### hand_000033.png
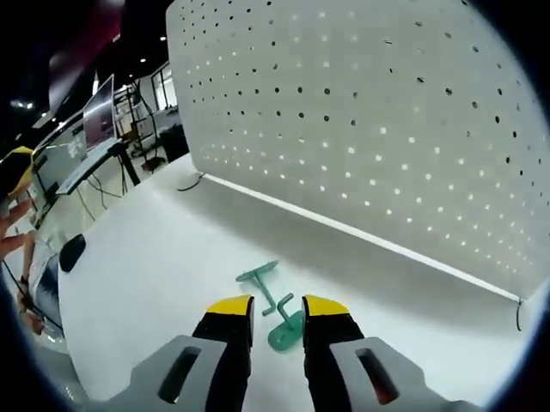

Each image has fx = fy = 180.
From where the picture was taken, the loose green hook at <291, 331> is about 0.126 meters away.
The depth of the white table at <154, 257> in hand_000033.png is 0.197 meters.
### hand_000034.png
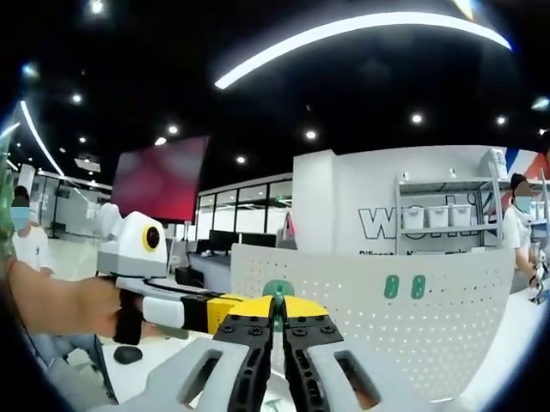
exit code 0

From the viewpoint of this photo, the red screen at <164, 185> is 0.625 meters away.
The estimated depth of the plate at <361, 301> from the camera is 0.287 meters.
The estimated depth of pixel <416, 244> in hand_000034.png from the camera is 1.957 meters.
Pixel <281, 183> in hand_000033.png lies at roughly 0.227 meters from the camera.
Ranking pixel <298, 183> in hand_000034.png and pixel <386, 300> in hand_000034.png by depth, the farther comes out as pixel <298, 183> in hand_000034.png.
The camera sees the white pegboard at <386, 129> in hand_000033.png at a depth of 0.116 meters.
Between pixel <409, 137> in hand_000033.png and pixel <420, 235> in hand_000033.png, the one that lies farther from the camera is pixel <420, 235> in hand_000033.png.
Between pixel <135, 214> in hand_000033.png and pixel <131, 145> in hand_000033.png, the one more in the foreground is pixel <135, 214> in hand_000033.png.
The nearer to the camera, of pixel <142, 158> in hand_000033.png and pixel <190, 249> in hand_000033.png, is pixel <190, 249> in hand_000033.png.
